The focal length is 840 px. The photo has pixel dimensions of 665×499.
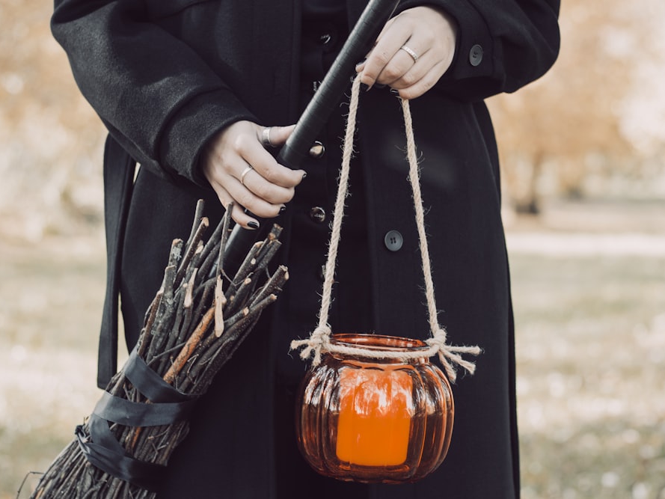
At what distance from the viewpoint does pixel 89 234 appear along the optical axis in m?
19.1

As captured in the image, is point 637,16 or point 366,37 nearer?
point 366,37

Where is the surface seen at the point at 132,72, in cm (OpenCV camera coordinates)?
(-39, -34, 163)

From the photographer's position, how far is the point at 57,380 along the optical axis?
6993mm

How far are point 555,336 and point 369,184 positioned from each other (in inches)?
327

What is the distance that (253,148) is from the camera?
4.81 feet

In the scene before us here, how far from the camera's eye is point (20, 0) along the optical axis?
14290 mm

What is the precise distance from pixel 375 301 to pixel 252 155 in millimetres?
383

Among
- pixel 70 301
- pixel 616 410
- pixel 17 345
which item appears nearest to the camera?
pixel 616 410

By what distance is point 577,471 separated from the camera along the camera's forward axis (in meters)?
5.18

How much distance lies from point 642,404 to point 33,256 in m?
11.7

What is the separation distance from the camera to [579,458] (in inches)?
213

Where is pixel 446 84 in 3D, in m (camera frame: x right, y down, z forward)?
(0.22, -0.32, 1.64)

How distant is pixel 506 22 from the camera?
1.62 meters

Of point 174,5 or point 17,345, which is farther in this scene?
point 17,345

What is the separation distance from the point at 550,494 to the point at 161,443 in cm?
369

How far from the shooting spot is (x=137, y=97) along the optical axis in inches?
63.2

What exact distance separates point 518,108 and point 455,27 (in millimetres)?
22097

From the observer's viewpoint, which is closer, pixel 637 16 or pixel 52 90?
pixel 52 90

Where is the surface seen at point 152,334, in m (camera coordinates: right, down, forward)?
(-0.35, 0.16, 1.62)

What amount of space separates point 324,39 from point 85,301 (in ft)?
33.0

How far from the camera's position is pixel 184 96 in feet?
5.10

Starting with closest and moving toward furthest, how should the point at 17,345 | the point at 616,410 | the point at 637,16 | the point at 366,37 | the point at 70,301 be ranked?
the point at 366,37 → the point at 616,410 → the point at 17,345 → the point at 70,301 → the point at 637,16
